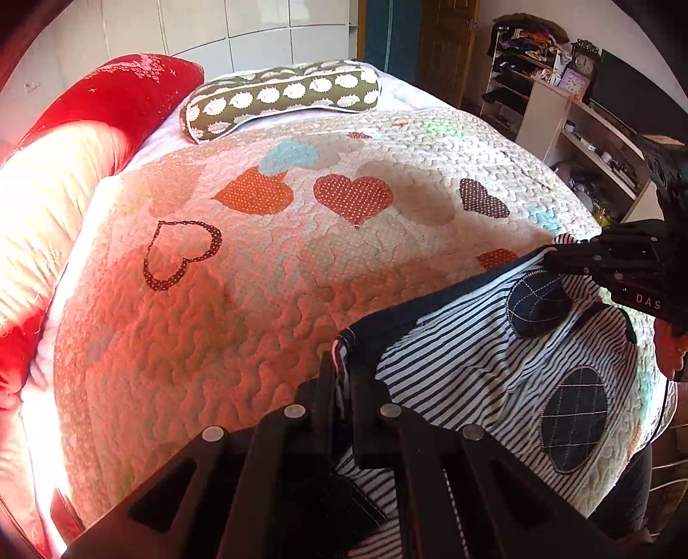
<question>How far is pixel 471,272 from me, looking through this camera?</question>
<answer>234 mm</answer>
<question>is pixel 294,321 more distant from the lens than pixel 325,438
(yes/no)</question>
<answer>Yes</answer>
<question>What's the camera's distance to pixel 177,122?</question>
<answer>515 mm</answer>
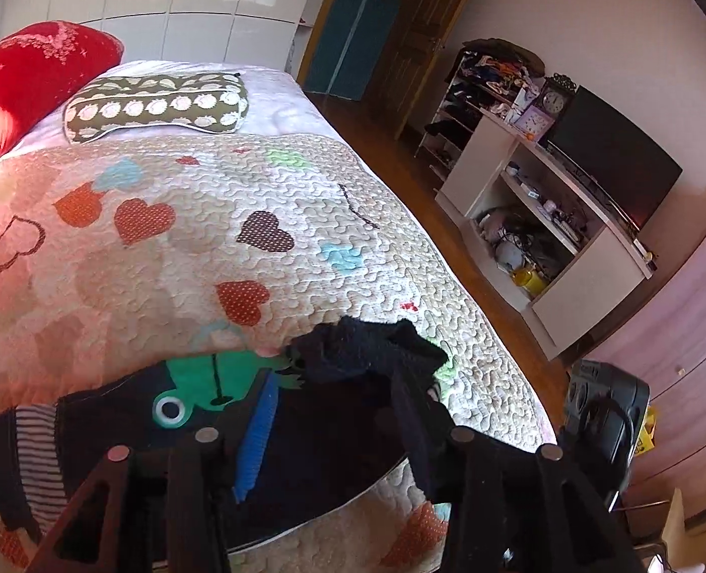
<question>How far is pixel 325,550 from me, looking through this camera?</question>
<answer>183 mm</answer>
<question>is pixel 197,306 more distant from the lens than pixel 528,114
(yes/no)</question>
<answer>No</answer>
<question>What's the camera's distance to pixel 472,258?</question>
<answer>1566 mm</answer>
